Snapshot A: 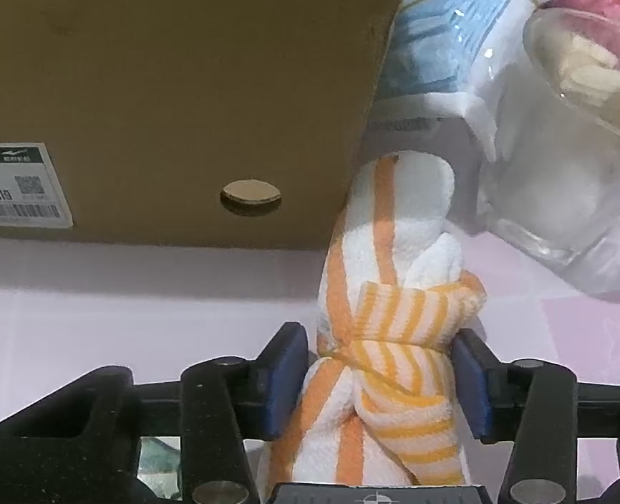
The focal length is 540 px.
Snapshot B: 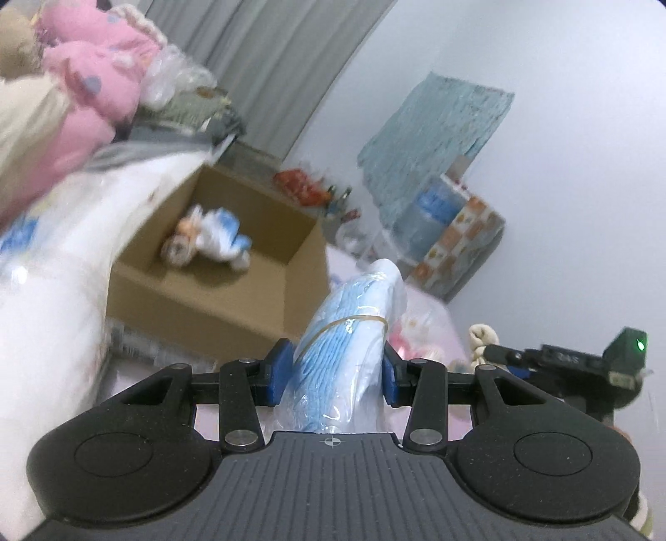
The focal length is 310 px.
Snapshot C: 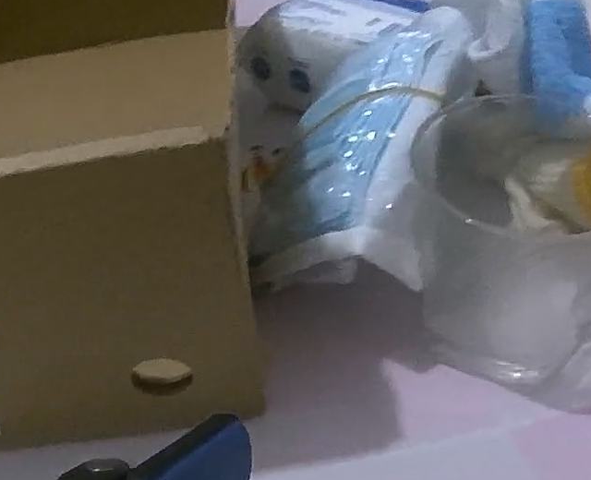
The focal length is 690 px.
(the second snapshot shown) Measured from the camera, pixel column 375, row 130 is 2561 millimetres away.
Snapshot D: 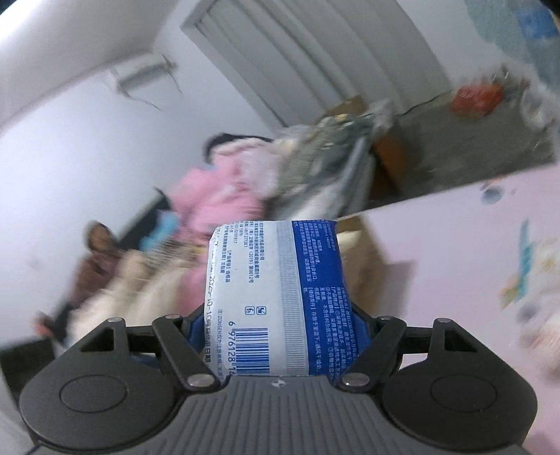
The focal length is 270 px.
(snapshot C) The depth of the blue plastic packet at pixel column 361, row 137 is 244 millimetres.
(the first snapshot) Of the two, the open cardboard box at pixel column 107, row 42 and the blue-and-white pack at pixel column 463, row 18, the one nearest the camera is the open cardboard box.
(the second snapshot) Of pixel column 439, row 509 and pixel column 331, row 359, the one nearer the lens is pixel column 439, row 509.
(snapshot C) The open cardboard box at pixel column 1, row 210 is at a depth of 156 millimetres.
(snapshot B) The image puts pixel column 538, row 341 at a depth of 897 millimetres.
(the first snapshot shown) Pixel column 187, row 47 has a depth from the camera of 116 millimetres.
